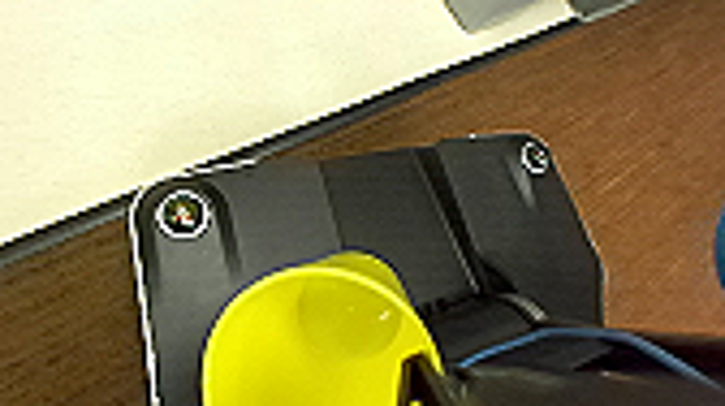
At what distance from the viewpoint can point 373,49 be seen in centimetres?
91.8

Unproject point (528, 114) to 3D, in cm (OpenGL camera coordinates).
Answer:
(45.7, 24.4, -107.7)

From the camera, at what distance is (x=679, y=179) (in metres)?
1.22

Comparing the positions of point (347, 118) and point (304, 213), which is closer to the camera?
point (304, 213)

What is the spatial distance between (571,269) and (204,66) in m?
0.77

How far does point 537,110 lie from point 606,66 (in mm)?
331

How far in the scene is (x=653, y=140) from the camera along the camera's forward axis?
122.1 cm

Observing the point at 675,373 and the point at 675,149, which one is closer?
the point at 675,373

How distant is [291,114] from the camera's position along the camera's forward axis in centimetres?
84.9

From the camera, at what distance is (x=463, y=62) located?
1033 millimetres

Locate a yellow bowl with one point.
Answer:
(317, 352)

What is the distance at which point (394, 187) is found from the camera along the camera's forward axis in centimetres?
59.8

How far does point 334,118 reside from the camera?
2.915ft

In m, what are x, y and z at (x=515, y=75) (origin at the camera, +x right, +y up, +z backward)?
(0.427, 0.356, -1.092)

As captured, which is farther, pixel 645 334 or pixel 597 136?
pixel 597 136

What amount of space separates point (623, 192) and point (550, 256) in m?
0.72

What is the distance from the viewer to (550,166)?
26.05 inches

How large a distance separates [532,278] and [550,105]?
0.71m
